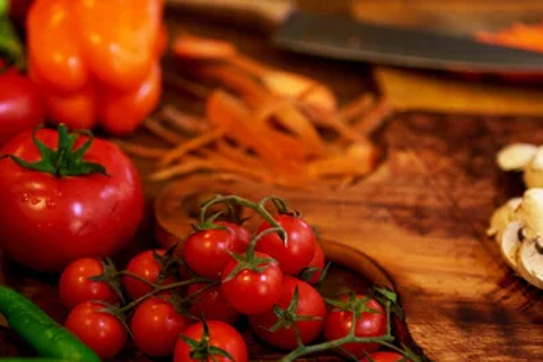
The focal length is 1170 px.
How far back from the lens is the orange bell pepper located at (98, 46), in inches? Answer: 24.0 in
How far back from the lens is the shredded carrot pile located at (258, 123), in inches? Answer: 24.7 in
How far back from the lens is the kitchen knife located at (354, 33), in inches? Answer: 27.2 in
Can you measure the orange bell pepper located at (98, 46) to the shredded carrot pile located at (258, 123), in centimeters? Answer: 9.4 cm
